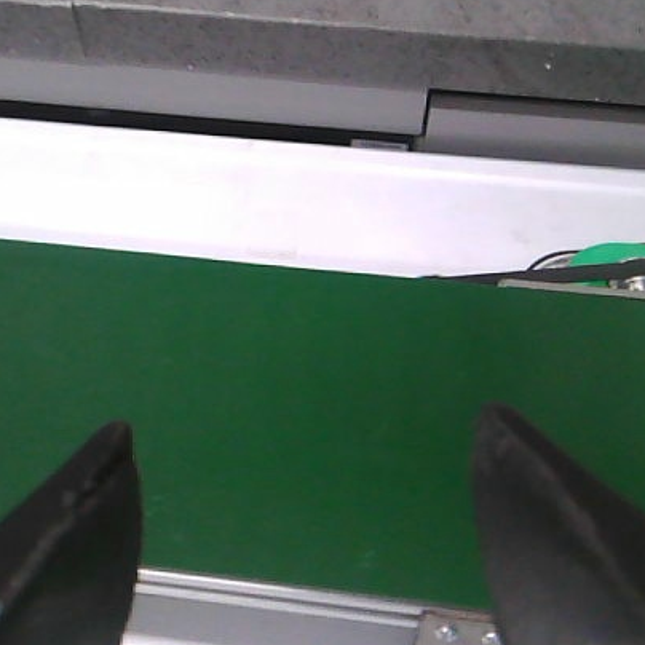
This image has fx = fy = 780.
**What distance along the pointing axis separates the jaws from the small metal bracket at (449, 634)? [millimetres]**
Around 107 mm to go.

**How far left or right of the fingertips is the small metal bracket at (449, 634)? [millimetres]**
About 49 mm to the right, I think.

